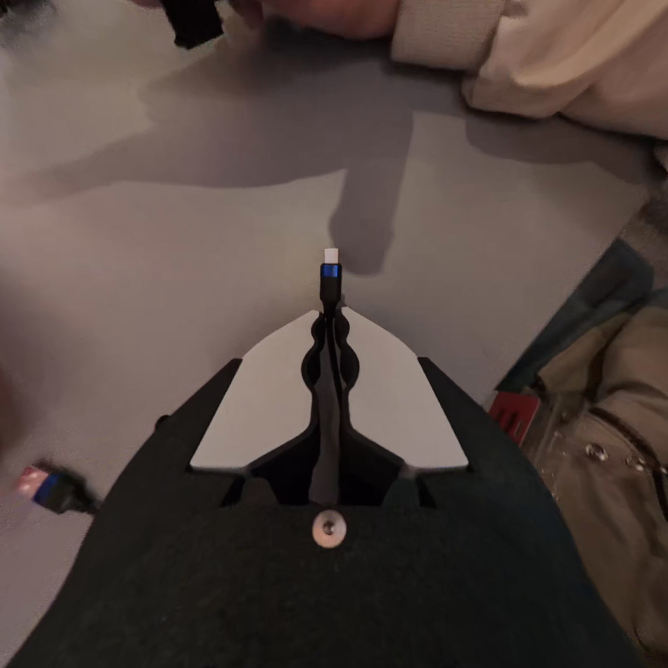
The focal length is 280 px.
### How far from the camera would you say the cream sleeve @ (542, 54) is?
Approx. 141 millimetres.

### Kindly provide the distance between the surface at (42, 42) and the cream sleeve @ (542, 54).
Approx. 304 millimetres.

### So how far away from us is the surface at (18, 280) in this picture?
Approx. 160 millimetres.

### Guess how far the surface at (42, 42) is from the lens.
Approx. 185 millimetres.

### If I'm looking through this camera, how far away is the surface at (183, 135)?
Approx. 176 millimetres.

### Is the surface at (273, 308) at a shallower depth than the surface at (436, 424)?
No.

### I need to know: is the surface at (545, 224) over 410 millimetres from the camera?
No.

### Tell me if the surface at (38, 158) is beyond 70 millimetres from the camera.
Yes.

